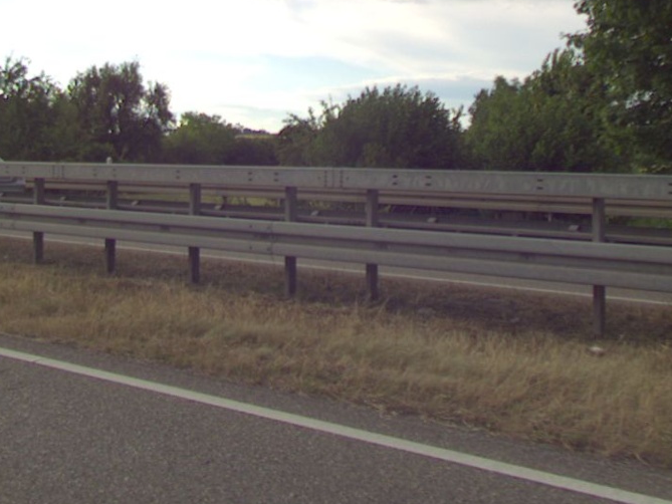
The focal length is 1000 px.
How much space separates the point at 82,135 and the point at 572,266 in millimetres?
28632

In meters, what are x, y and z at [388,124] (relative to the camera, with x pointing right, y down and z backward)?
(1.86, -4.61, -37.41)

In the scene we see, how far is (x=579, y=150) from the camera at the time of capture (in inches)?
1359

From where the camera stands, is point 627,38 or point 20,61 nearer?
point 627,38

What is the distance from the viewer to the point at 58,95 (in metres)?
34.0

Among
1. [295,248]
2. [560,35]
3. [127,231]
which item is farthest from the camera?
[560,35]

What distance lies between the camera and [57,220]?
1129 centimetres

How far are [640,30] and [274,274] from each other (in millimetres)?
11415

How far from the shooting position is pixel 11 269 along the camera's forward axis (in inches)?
459

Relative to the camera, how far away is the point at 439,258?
829 centimetres

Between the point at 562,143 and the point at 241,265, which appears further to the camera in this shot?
the point at 562,143

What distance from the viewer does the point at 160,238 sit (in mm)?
10204

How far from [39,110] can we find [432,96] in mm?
14774

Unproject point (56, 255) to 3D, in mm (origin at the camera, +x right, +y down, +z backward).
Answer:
(-3602, 56, -12714)

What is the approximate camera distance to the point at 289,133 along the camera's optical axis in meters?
49.8

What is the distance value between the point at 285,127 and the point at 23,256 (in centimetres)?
3835

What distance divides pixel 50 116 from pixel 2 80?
6.94 ft

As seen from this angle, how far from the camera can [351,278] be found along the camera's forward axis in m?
10.4

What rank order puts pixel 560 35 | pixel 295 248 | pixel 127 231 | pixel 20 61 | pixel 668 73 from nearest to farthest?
pixel 295 248
pixel 127 231
pixel 668 73
pixel 560 35
pixel 20 61

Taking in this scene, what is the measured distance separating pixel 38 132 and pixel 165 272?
23188 millimetres

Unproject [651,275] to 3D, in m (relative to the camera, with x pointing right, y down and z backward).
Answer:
(2.18, 0.14, -7.38)

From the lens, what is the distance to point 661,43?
1907cm

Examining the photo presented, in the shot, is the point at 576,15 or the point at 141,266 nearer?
the point at 141,266
